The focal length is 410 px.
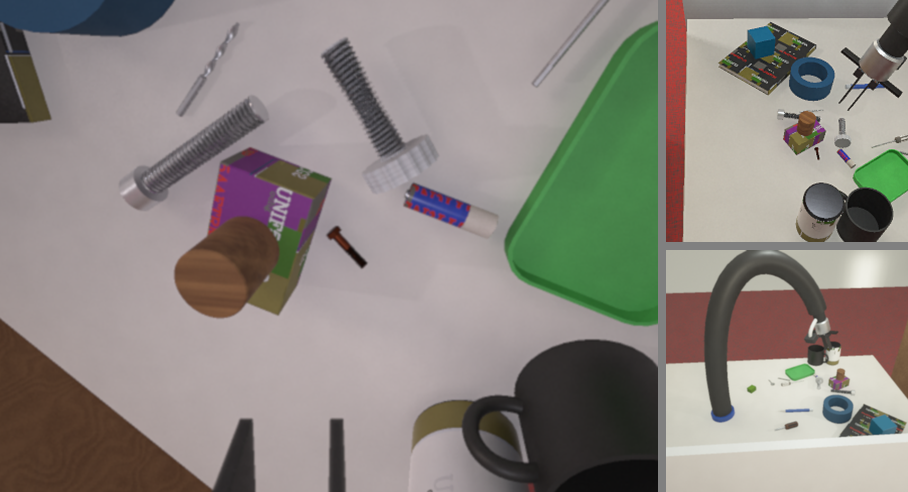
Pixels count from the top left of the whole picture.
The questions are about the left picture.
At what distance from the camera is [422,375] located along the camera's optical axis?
289 mm

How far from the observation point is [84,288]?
13.04 inches

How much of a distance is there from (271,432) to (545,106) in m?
0.311

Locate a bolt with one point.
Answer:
[377,124]

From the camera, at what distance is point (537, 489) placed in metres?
0.210

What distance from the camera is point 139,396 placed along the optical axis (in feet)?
1.218

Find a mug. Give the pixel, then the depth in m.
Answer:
[593,426], 0.197 m

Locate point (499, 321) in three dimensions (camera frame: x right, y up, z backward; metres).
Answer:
(0.108, -0.048, -0.257)

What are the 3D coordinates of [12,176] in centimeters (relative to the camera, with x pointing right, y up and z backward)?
(-22.4, 4.9, -30.1)

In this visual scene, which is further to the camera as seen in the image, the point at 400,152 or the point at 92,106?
the point at 92,106

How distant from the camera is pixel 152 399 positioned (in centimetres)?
36.8

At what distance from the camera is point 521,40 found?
0.640 ft

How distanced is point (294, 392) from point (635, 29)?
0.303m

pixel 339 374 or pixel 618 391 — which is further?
pixel 339 374

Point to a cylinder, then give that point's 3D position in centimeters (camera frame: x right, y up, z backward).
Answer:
(226, 266), at (-4.5, -0.9, -18.5)

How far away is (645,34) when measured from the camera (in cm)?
17.2

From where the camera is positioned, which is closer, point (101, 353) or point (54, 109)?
point (54, 109)

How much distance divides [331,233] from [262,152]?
6.3 cm

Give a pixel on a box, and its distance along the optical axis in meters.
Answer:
[276, 207], 0.217 meters

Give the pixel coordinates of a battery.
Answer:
(451, 210)

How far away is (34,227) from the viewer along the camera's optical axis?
316 mm

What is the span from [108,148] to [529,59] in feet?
0.823
